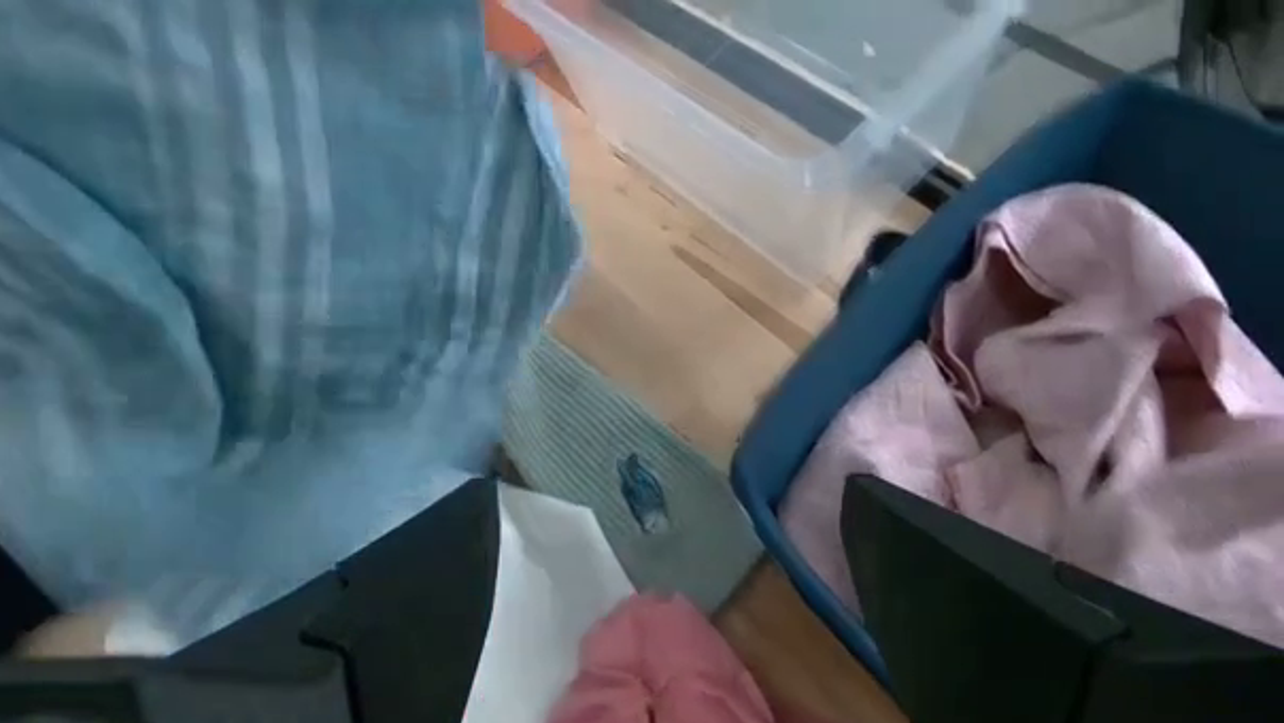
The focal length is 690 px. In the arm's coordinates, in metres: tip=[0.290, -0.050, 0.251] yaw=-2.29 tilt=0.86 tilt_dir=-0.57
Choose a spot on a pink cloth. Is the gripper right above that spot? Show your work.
Pink cloth: pixel (1078, 417)
Going straight down, the gripper lands at: (730, 659)
Offset right in the image ~ 0.144 m
Offset up in the image ~ 0.080 m
Image right, in the arm's axes = (cos(yaw), sin(yaw)) = (cos(-2.29), sin(-2.29)) = (-0.659, -0.752)
Image up, in the arm's axes = (-sin(yaw), cos(yaw)) = (0.752, -0.659)
Move = offset right * image right + offset up * image up = 0.144 * (-0.659, -0.752) + 0.080 * (0.752, -0.659) = (-0.035, -0.161) m
Target = tip + move = (0.290, -0.050) + (-0.035, -0.161) = (0.255, -0.211) m
Length of the move = sqrt((-0.035)**2 + (-0.161)**2) = 0.165 m
Lined up (within 0.02 m)? 0.165 >= 0.02, so no
